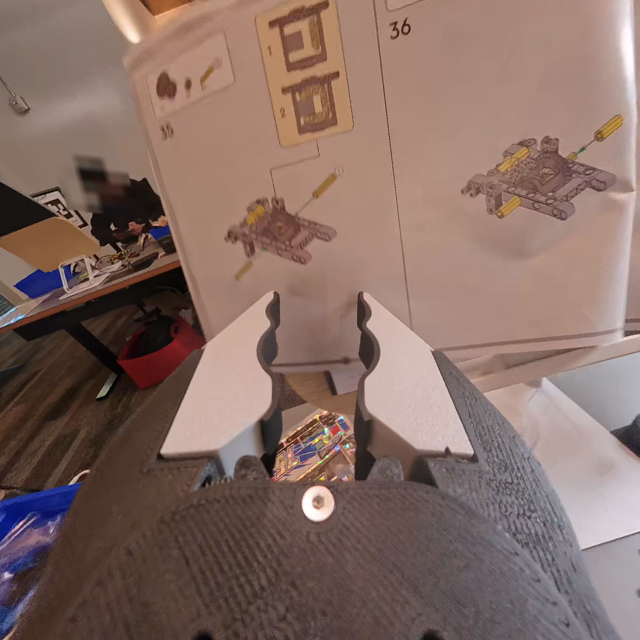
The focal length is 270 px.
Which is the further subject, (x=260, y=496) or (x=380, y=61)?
(x=380, y=61)

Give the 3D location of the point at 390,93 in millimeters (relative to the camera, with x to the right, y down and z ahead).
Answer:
(32, -102, 121)

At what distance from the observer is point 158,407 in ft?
0.238

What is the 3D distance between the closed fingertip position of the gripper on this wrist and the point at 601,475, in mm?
297

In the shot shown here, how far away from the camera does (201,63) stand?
12.8 centimetres

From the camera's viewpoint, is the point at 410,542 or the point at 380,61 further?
the point at 380,61

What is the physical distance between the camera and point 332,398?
169mm

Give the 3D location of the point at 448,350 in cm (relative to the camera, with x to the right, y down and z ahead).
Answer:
(7.1, 1.7, 14.9)

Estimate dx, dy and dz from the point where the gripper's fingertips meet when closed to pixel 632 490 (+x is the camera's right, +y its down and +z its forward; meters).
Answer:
(0.255, 0.154, 0.067)

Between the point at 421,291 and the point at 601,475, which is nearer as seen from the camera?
the point at 421,291

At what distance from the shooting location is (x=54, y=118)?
3094mm

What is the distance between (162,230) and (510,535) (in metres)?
1.791

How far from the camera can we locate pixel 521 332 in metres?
0.144

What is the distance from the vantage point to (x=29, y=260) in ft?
4.477

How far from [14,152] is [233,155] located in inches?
200.69

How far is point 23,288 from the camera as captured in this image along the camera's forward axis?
5.120ft

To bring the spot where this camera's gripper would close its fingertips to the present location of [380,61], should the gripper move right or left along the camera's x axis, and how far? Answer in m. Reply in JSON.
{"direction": "right", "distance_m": 0.026}

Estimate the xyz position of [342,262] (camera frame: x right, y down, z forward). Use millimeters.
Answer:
(12, -31, 144)

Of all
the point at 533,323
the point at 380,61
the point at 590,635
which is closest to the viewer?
the point at 590,635

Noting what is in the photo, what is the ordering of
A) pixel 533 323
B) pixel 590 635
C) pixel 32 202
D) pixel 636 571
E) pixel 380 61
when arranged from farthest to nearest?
pixel 32 202
pixel 636 571
pixel 533 323
pixel 380 61
pixel 590 635

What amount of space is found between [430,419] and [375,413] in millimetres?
14

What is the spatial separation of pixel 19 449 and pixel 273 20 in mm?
2557

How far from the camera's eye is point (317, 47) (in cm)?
12.0

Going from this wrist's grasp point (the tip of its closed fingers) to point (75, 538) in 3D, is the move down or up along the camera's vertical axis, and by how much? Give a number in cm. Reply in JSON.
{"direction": "down", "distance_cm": 5.4}

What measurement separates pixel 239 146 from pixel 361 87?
64 mm

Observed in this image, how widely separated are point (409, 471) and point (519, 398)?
309mm

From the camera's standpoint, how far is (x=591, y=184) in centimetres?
12.5
